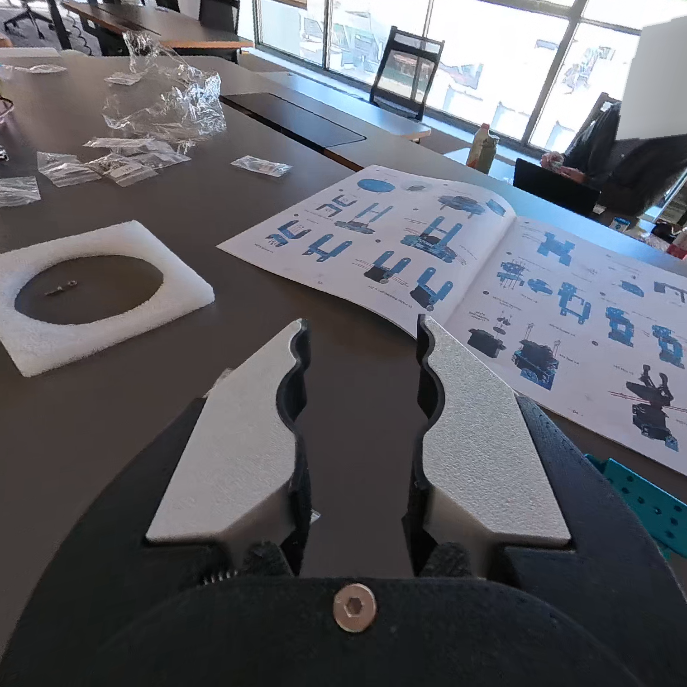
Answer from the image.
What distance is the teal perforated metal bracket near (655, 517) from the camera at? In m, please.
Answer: 0.153
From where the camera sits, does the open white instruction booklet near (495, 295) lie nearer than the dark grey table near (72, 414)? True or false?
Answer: false
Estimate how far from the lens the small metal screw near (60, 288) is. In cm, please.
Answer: 27.0
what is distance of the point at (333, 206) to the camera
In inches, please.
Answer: 15.8
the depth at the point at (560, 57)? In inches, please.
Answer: 103.9
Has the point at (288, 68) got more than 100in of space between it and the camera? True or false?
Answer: true
